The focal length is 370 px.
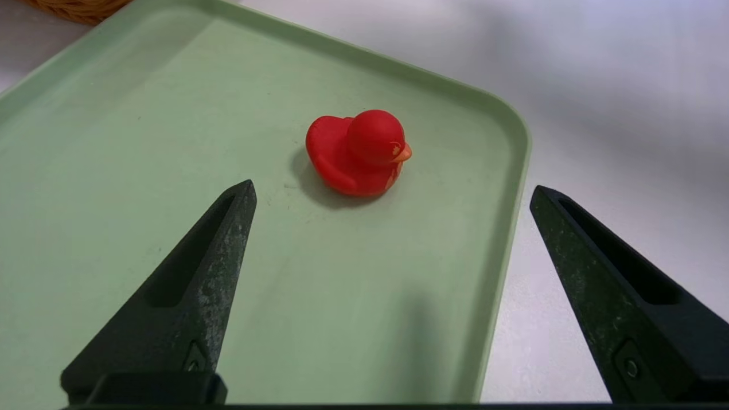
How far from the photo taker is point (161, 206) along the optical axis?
0.179 m

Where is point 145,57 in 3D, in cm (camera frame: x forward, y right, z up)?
(23.2, -13.9, 9.4)

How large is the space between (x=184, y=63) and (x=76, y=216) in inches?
4.50

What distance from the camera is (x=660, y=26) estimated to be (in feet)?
1.034

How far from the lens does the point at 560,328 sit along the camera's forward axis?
0.169m

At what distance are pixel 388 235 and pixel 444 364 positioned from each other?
0.064 meters

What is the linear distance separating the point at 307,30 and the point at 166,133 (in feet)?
0.371

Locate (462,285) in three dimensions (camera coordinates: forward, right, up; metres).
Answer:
(0.174, 0.046, -0.038)

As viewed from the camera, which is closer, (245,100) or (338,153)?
(338,153)

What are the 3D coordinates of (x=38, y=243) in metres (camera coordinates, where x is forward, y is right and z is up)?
(0.163, -0.146, -0.017)

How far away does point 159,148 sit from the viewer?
7.74 inches

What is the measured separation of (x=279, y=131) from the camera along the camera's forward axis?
211 mm

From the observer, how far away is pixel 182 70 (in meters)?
0.229

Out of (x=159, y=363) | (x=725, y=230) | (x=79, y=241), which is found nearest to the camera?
(x=159, y=363)

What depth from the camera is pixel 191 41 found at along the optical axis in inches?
9.63

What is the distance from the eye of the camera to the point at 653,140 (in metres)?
0.241

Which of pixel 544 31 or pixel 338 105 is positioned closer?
pixel 338 105

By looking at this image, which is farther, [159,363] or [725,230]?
[725,230]

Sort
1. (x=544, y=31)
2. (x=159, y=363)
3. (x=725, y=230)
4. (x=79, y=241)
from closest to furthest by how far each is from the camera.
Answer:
(x=159, y=363), (x=79, y=241), (x=725, y=230), (x=544, y=31)

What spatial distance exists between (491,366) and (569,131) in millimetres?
163

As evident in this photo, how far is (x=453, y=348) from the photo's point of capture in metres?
0.159

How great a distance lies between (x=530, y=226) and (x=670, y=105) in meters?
0.167

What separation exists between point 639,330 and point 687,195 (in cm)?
20.3
